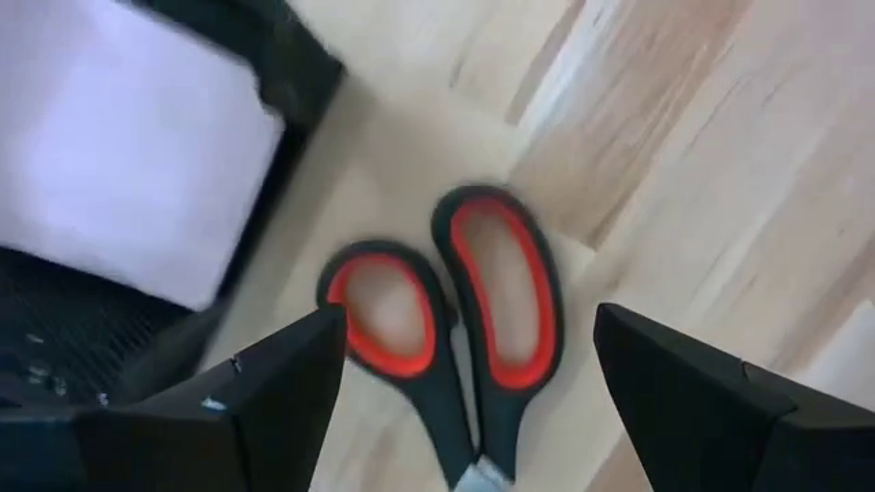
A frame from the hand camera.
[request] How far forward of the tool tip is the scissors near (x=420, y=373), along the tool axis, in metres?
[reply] 0.025
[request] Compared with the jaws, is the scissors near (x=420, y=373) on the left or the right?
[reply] left
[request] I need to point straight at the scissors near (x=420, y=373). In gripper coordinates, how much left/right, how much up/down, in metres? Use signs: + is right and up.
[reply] [-0.017, -0.032]
